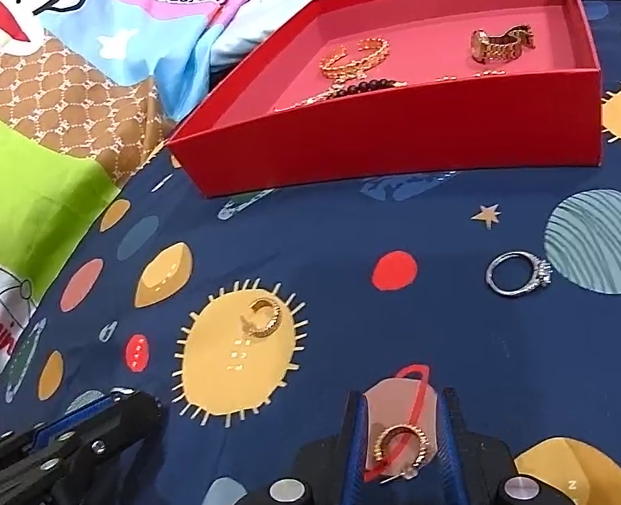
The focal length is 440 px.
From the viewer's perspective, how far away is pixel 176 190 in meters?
0.333

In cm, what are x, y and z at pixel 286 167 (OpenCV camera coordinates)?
(-1.4, -4.7, 24.3)

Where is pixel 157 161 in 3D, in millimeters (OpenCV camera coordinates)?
(-149, -88, 405)

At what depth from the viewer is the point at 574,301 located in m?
0.134

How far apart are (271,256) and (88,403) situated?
0.448ft

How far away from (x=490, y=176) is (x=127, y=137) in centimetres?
38.0

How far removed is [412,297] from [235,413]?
86 millimetres

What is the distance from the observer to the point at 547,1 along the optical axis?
297mm

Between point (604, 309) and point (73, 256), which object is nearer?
point (604, 309)

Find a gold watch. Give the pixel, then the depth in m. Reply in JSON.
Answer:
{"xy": [499, 42], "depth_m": 0.263}

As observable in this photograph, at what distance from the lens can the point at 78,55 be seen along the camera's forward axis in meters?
0.462

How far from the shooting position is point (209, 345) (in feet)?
0.665

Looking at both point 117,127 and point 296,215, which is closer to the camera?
point 296,215

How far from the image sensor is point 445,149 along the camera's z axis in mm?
193

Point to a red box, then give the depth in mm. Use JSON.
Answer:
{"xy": [397, 138], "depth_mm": 199}

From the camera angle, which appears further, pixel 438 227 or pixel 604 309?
pixel 438 227

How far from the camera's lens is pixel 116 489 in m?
0.173

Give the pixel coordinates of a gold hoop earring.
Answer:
(401, 448)

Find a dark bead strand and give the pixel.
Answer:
[366,86]

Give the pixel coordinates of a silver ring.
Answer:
[516, 272]

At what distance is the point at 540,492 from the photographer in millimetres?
64

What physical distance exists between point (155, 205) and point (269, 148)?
142 mm
